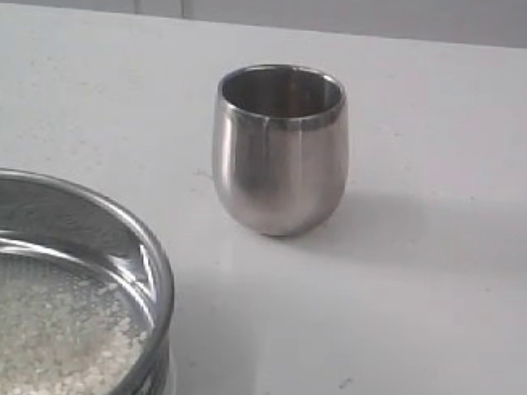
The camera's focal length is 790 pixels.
- If this photo were flipped left to right, which half would the sieve appear in, right or left?
- Right.
- Should I advise someone starting from the cup to search to the right in the image for the sieve?
- No.
- Turn the image upside down: which of the cup or the sieve would now appear lower?
- The cup.
